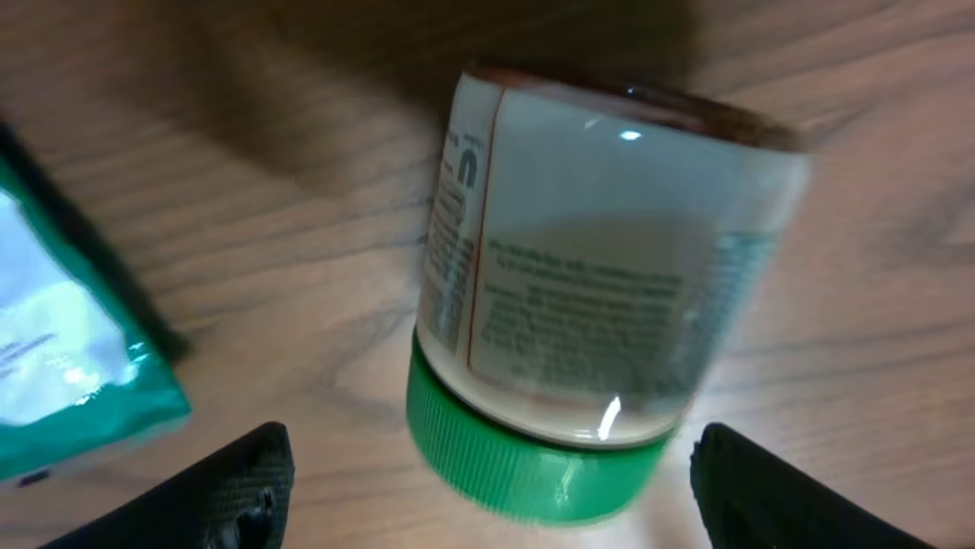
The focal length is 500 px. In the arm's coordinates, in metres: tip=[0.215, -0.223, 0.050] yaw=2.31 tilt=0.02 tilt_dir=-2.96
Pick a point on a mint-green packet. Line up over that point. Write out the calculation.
Mint-green packet: at (89, 388)
Spot straight below the gripper: (486, 448)
Gap right in the image ≈ -0.125 m
Gap up in the image ≈ -0.028 m (measured in the arm's xy plane; from this camera angle, the point appears above the landing spot)
Image right, in the arm's axes = (cos(yaw), sin(yaw)) = (cos(2.31), sin(2.31)) = (-0.674, 0.739)
Image up, in the arm's axes = (-sin(yaw), cos(yaw)) = (-0.739, -0.674)
Move = gap right · image right + gap up · image up = -0.125 · (-0.674, 0.739) + (-0.028) · (-0.739, -0.674) = (0.105, -0.074) m
Target = tip + move = (0.215, -0.223) + (0.105, -0.074) = (0.320, -0.297) m
Distance to move = √(0.105² + (-0.074)²) = 0.128 m
Already lined up (within 0.02 m)? 0.128 ≥ 0.02, so no
